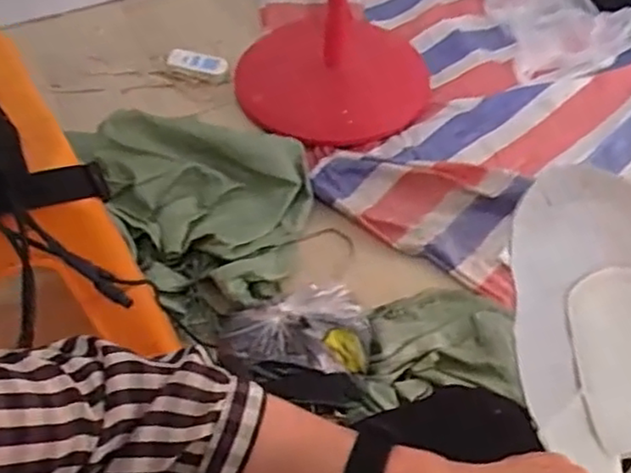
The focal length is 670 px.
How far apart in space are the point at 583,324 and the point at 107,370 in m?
0.361

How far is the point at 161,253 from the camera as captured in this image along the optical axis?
1087 millimetres

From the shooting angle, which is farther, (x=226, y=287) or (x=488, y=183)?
(x=488, y=183)

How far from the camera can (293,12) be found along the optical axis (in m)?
1.791

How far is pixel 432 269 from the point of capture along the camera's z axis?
1.140m

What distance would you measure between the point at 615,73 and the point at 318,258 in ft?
2.687

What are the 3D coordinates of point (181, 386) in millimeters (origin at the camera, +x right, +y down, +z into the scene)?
(-80, 90, 402)

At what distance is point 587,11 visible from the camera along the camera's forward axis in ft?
5.298

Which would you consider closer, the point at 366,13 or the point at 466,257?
the point at 466,257

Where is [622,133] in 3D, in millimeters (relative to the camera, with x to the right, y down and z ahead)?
(634, -212, 1385)

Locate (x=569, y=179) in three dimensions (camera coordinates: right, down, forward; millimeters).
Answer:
(198, -45, 524)

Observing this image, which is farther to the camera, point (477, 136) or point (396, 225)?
point (477, 136)

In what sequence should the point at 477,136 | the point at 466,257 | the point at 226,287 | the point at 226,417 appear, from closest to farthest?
the point at 226,417 → the point at 226,287 → the point at 466,257 → the point at 477,136

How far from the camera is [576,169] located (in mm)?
522

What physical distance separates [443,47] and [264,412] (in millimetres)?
1336

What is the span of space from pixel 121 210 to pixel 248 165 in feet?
0.789

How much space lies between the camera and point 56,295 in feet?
2.164

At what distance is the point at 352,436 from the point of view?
407 millimetres

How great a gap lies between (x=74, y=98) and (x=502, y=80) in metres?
0.975

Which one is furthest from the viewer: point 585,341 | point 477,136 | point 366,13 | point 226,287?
point 366,13

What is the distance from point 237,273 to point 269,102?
2.098ft

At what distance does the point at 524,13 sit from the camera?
165.0 centimetres

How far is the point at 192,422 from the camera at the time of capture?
395 mm
